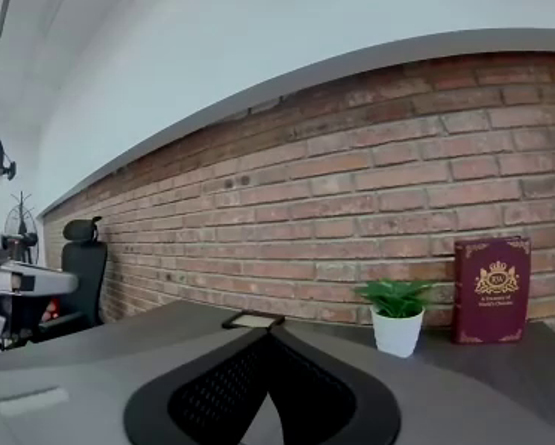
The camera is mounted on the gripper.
Query: Is pixel <336, 118> more in the foreground than pixel <390, 351>? Yes or no?
Result: No.
Query: Is it pixel <245, 44> or pixel <85, 351> that's closer to the camera?
Result: Pixel <85, 351>.
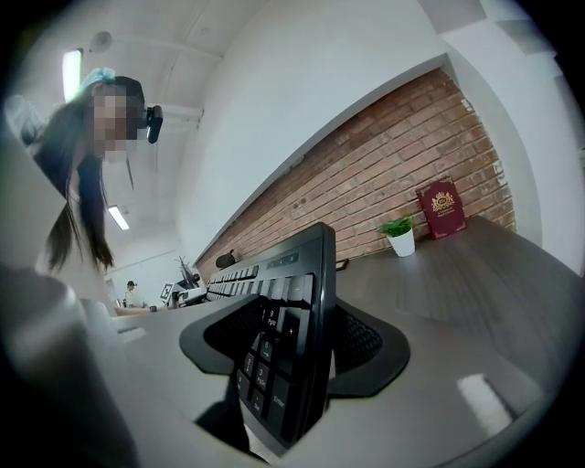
Query: Is pixel <227, 261> more in the foreground than pixel <300, 292>? Yes or no?
Result: No.
Query: Is it pixel <208, 194> or pixel <300, 289> that's closer to the camera?
Result: Pixel <300, 289>.
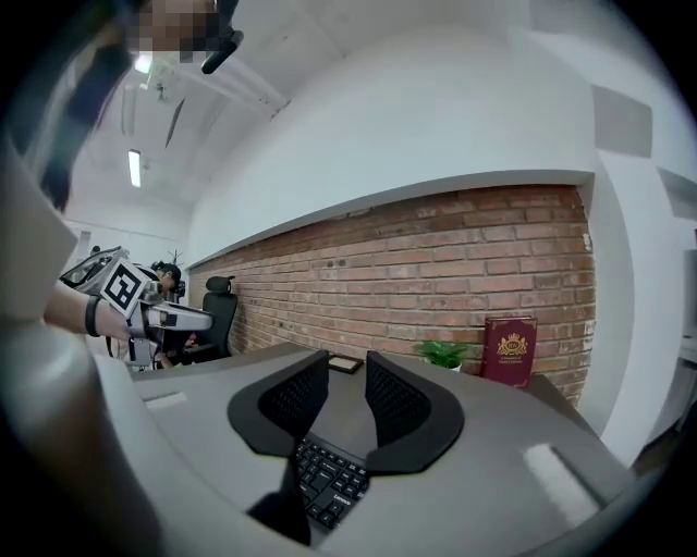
Query: Is pixel <320, 326> more in the foreground than pixel <435, 206>? Yes or no?
Result: No.
Query: Is it pixel <347, 133> or pixel <293, 258> that's closer to the camera?
Result: Pixel <347, 133>.
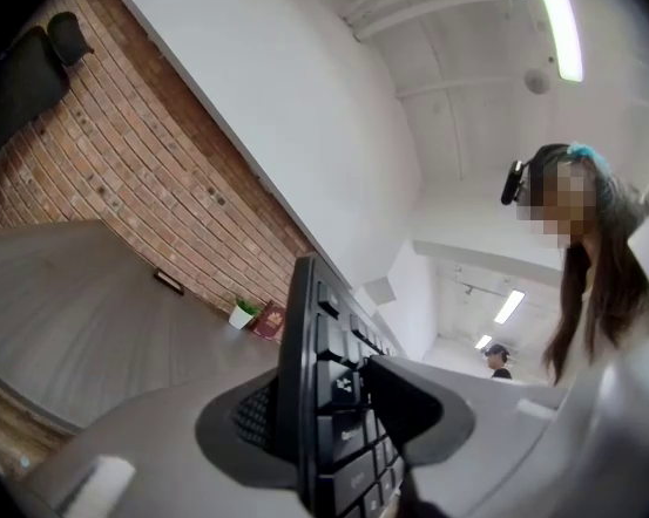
Query: Is pixel <215, 239> more in the foreground than pixel <352, 216>? Yes or no?
Result: Yes.
Query: Is it pixel <392, 209> or pixel <262, 259> that's closer to the camera?
Result: Pixel <262, 259>.
